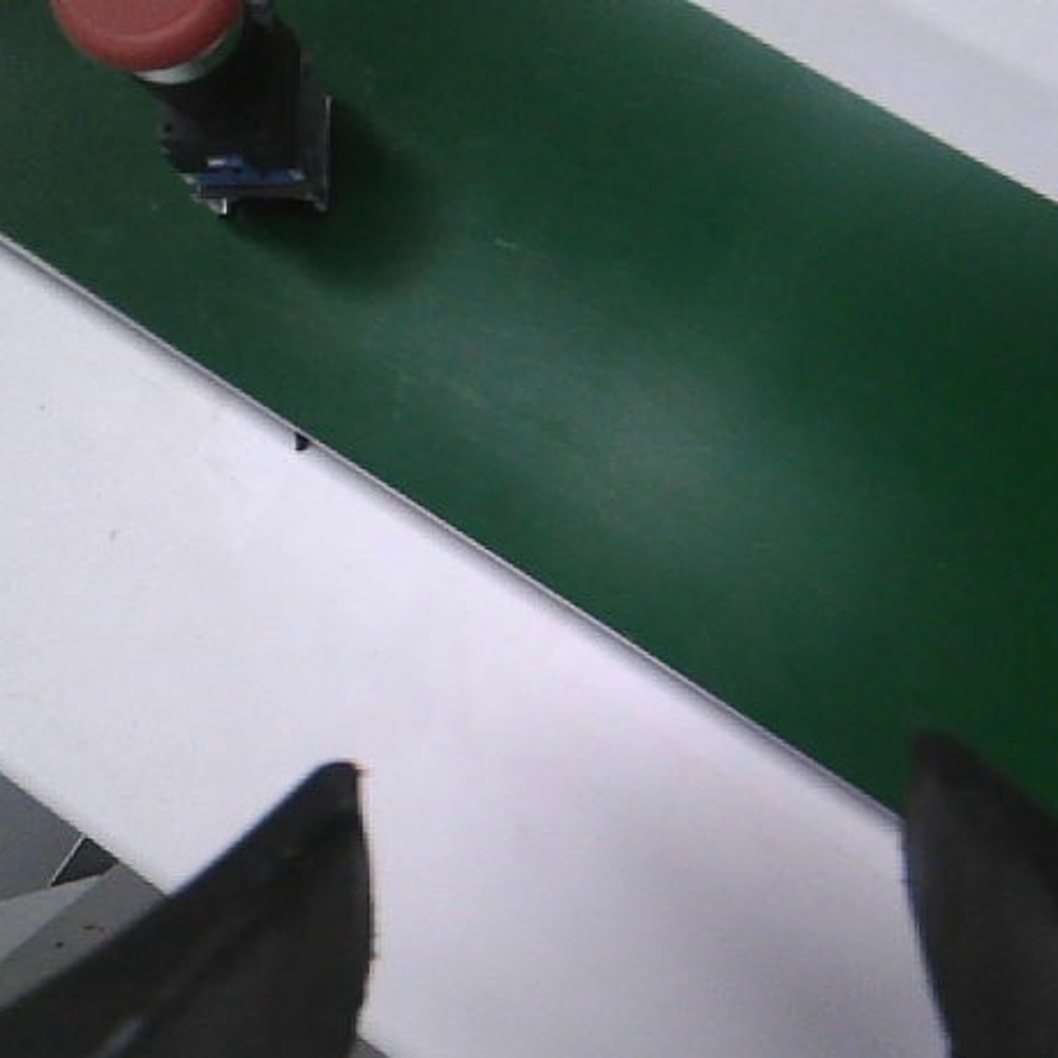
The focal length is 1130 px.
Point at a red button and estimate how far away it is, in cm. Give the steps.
Position in the image: (137, 35)
Edge pixels: (68, 35), (222, 35)
Size in the image = 222 - 68 = 154 px
Actual size: about 3.0 cm
Depth = focal length * actual size / size in the image = 1130 * 3.0 / 154 = 22.0 cm
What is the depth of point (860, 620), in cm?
26.8
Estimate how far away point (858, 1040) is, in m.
0.317
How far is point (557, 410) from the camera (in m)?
0.281
